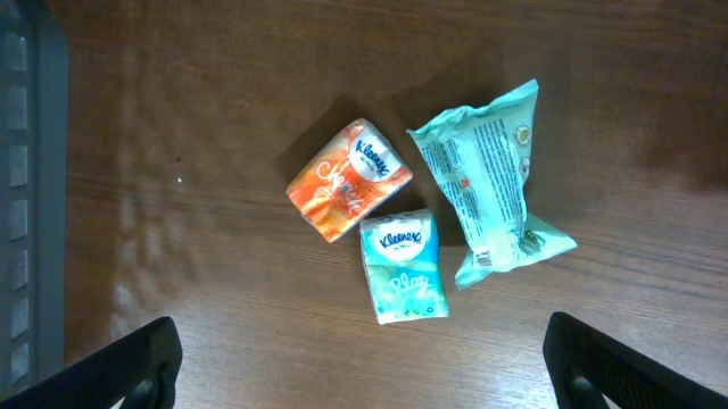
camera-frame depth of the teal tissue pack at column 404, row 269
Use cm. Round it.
About 25cm
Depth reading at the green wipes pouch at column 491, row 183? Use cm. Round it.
About 22cm
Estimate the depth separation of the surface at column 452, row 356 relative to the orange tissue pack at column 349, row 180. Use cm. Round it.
About 5cm
